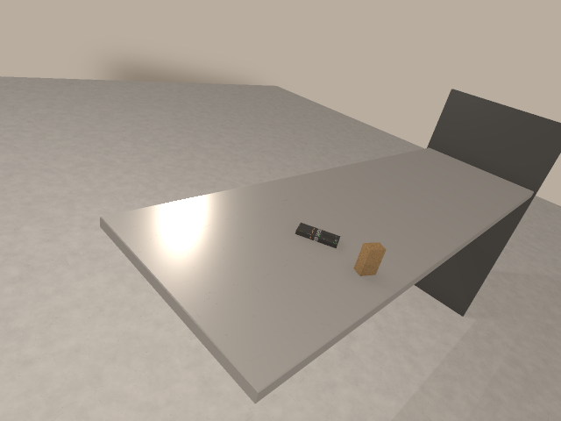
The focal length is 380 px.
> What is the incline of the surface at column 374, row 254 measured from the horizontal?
89°.
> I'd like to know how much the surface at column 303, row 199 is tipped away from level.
0°.
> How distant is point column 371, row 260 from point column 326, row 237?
150 mm.
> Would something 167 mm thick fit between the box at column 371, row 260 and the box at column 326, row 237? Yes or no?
No.
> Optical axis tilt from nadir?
62°.
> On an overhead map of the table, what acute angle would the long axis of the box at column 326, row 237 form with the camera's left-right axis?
17°.
